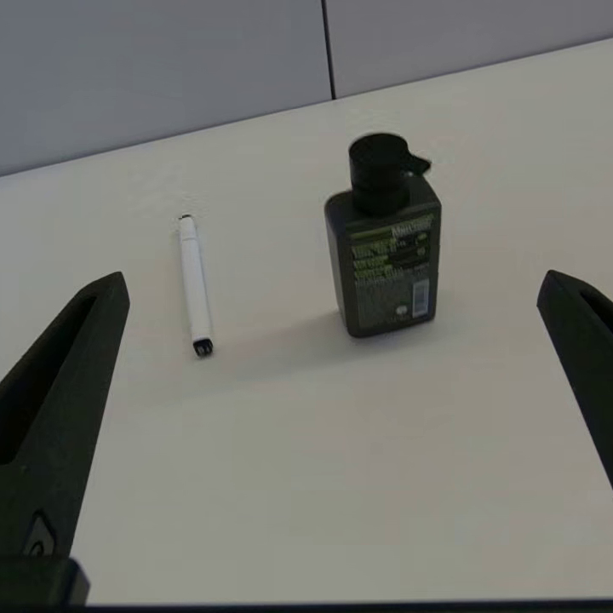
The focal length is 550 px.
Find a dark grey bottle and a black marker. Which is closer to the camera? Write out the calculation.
Dark grey bottle: at (383, 243), depth ≈ 31.9 cm
Black marker: at (193, 285), depth ≈ 43.1 cm
Depths: 31.9 < 43.1
Answer: dark grey bottle
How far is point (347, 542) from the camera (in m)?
0.291
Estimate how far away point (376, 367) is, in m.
0.364
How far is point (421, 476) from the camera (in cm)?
30.9
